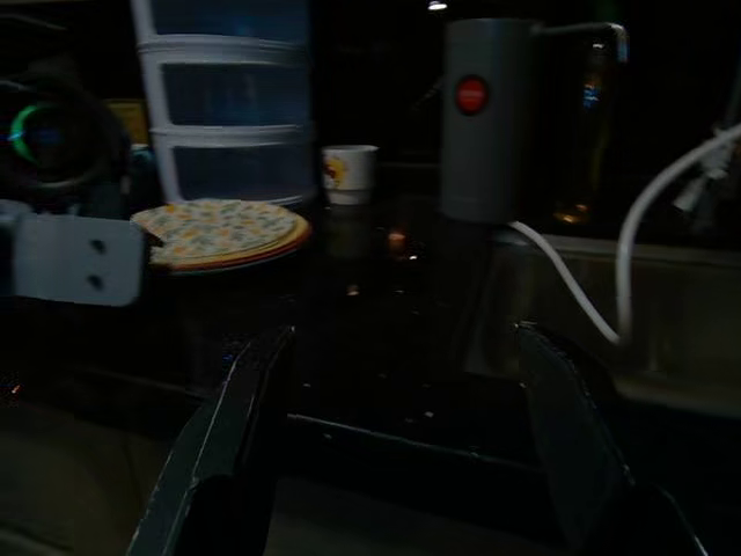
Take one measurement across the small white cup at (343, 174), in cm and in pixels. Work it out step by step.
Actual size ≈ 7.6 cm
Endpoints: (323, 174), (374, 174)
Size in pixels = 374 − 323 = 51 px
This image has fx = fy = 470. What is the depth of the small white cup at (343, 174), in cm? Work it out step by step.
Distance = focal length × actual size ÷ size in pixels = 470 × 7.6 ÷ 51 = 70.0 cm
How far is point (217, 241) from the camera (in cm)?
46.2
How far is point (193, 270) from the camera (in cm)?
38.3
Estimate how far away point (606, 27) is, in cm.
46.7
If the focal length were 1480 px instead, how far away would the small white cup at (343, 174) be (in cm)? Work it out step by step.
Distance = focal length × actual size ÷ size in pixels = 1480 × 7.6 ÷ 51 = 220.5 cm
